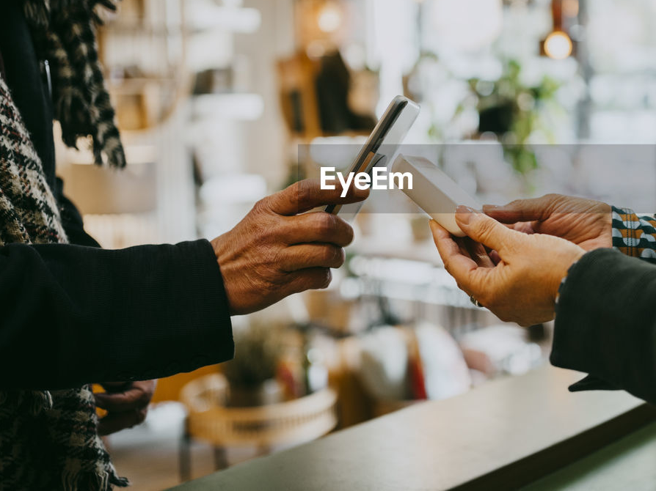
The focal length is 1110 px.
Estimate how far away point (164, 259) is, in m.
1.025
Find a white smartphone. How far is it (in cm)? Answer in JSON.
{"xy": [381, 146], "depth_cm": 104.0}
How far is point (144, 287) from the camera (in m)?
1.005
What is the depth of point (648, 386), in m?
0.857
